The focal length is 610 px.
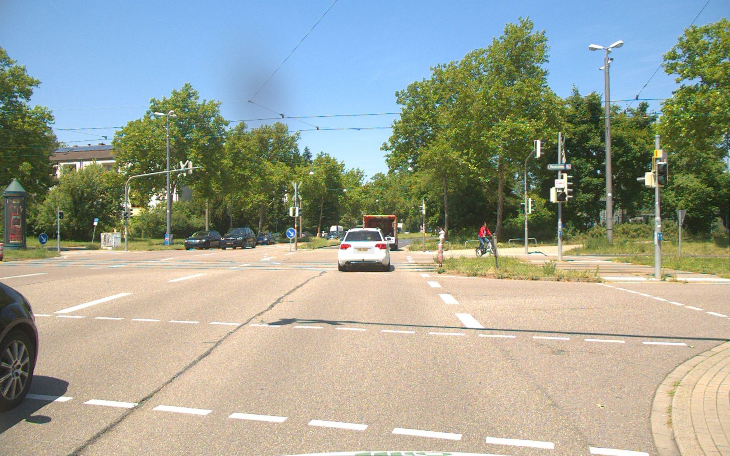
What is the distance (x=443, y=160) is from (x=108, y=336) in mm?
36951

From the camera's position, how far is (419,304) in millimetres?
11529

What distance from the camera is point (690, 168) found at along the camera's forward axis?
45.6 metres

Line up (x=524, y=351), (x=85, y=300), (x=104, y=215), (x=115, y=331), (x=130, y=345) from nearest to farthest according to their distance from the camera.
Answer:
(x=524, y=351), (x=130, y=345), (x=115, y=331), (x=85, y=300), (x=104, y=215)

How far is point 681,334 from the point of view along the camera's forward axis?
8.33m

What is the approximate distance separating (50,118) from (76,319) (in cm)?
4746

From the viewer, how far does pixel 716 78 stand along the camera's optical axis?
33.6 meters

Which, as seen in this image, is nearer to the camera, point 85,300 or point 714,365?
point 714,365

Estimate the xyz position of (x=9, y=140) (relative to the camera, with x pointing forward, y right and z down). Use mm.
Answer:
(48993, -28846, -6376)

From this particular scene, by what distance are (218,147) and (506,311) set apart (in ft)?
170

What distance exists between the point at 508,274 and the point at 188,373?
12.0 meters

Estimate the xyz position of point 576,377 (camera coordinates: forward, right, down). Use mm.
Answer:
(6177, 2067, 1466)

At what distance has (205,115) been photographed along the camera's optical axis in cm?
5814

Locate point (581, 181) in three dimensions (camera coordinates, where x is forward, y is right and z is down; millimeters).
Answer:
(45344, 15538, -3043)

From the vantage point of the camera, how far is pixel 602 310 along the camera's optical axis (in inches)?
414

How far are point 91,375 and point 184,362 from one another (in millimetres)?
957

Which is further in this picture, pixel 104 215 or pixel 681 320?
pixel 104 215

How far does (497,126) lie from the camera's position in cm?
4257

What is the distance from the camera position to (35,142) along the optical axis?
50.1 meters

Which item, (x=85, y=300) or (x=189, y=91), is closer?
(x=85, y=300)

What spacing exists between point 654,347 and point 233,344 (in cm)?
527

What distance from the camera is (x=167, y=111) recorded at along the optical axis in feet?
189

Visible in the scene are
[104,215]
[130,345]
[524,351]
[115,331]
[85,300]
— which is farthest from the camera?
[104,215]
